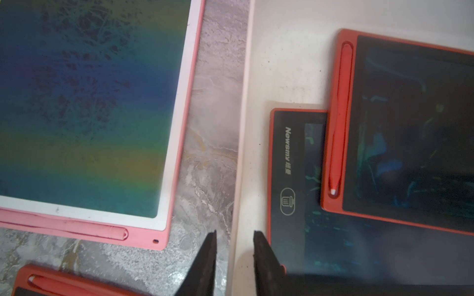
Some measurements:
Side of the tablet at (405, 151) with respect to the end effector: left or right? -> right
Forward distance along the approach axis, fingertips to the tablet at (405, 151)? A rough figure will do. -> roughly 2 inches
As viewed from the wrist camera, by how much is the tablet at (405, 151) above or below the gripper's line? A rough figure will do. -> up by 1 inch
